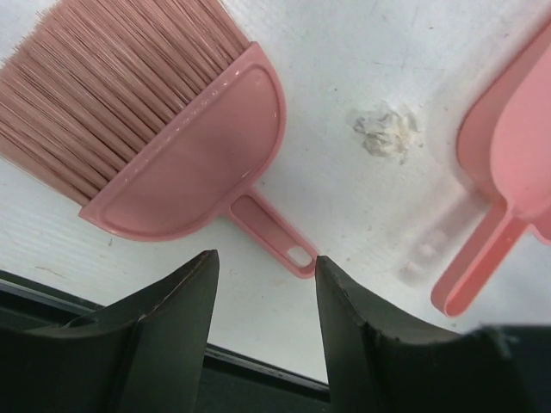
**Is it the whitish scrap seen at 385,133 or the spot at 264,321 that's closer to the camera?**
The whitish scrap seen at 385,133

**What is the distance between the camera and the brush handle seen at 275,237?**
214 millimetres

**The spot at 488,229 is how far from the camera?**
213 millimetres

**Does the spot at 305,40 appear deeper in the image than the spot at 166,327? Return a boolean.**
True

